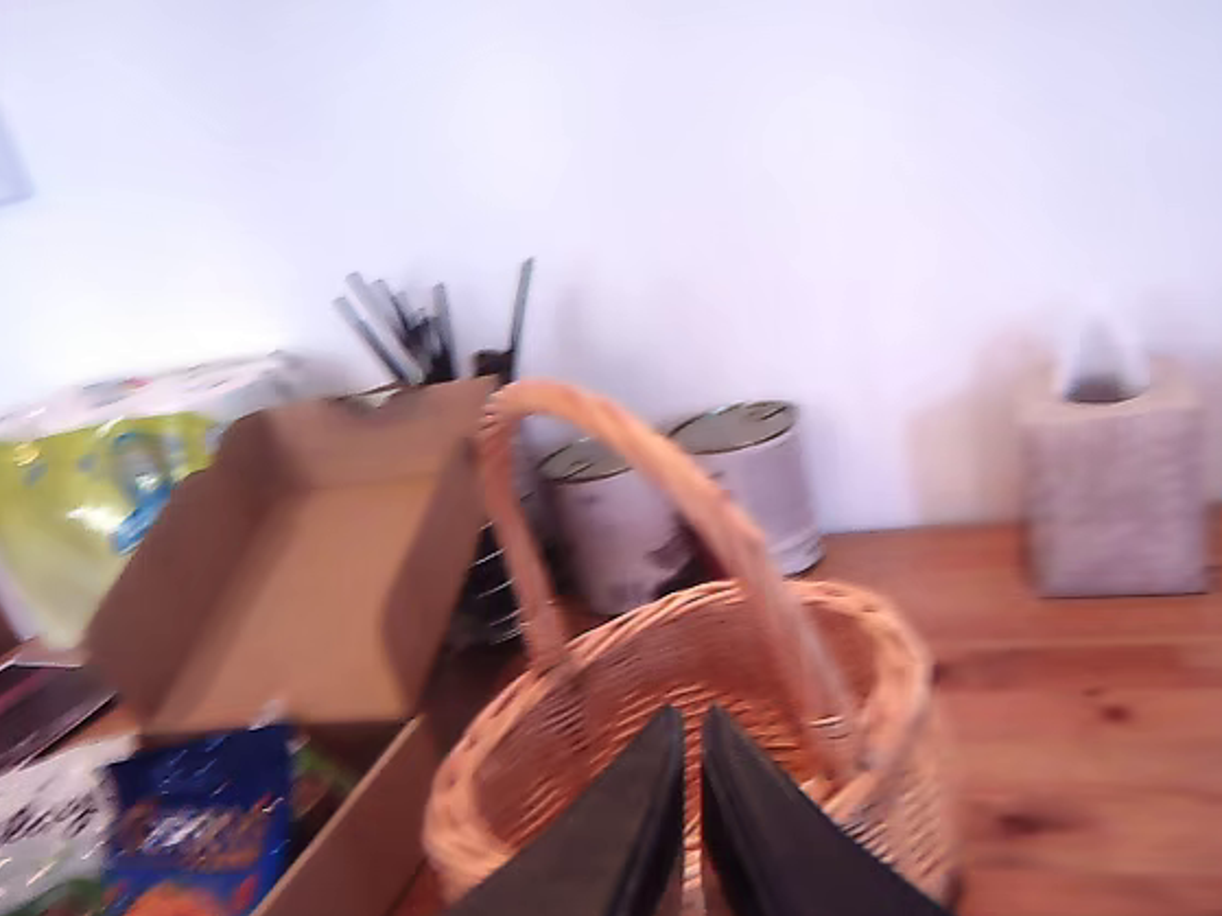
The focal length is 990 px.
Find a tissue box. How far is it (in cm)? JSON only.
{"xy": [1111, 479], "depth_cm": 59.7}
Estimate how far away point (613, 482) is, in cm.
70.0
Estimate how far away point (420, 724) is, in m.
0.54
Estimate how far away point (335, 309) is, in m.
0.84
